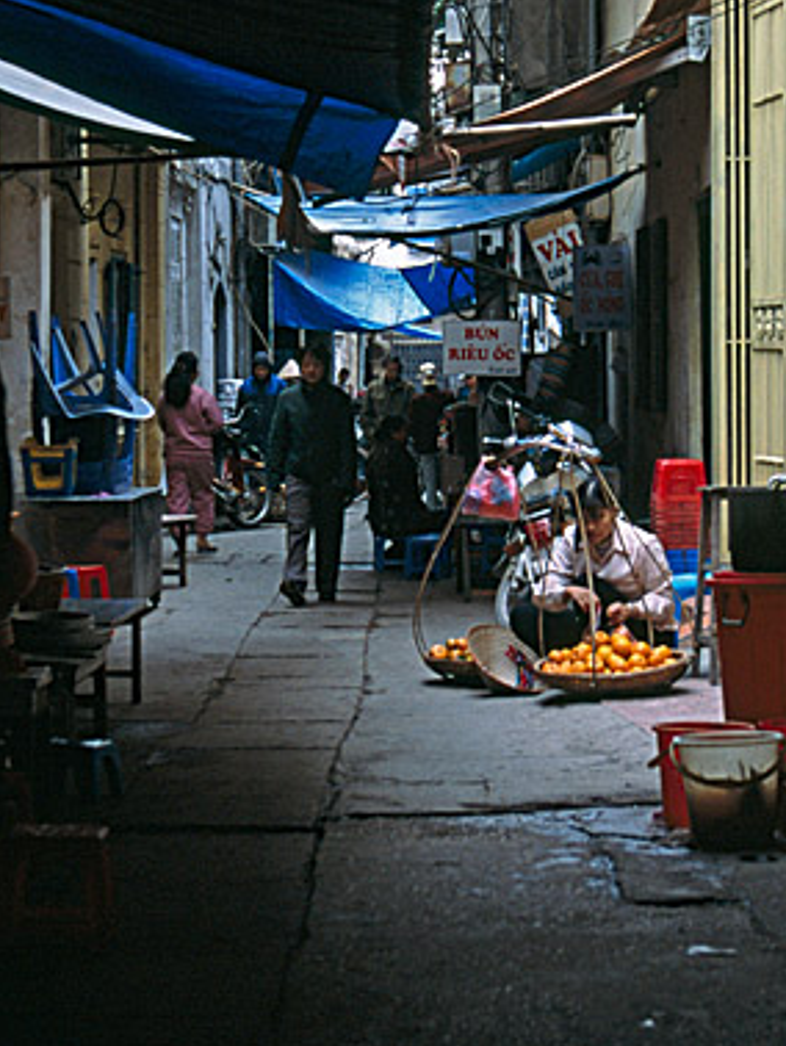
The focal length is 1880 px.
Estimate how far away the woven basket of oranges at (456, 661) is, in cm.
1061.7
